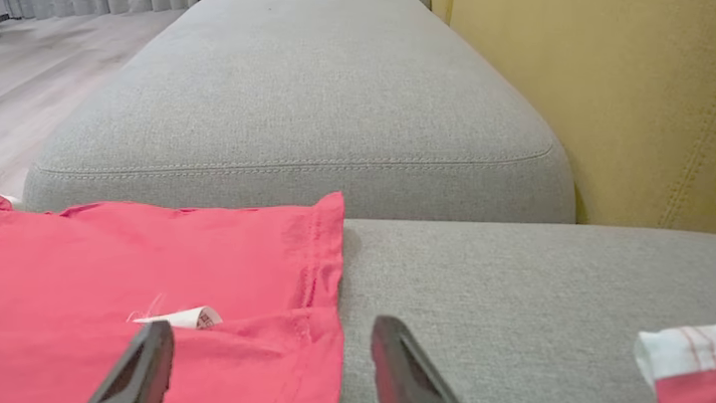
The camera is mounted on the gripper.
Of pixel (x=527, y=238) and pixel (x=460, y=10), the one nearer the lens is pixel (x=527, y=238).
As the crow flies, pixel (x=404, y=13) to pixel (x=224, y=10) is thirty-four centimetres.
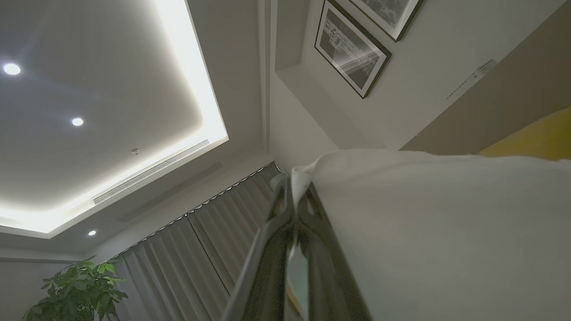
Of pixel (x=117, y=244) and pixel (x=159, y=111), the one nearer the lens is pixel (x=159, y=111).
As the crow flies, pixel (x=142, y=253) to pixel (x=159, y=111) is two hundred sixteen centimetres.
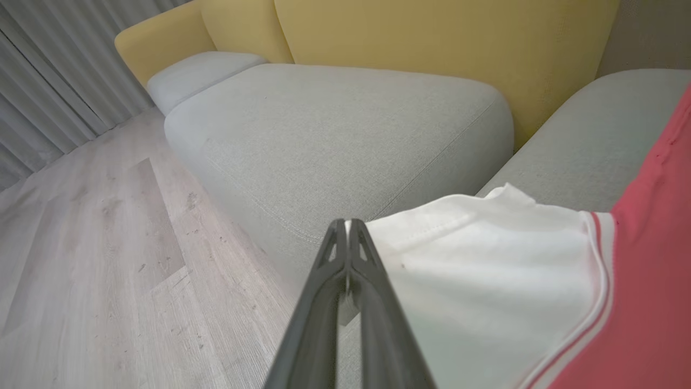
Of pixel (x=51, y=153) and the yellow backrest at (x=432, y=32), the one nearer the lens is the yellow backrest at (x=432, y=32).
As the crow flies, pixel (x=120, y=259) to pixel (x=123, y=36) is one hundred seventy-seven centimetres.
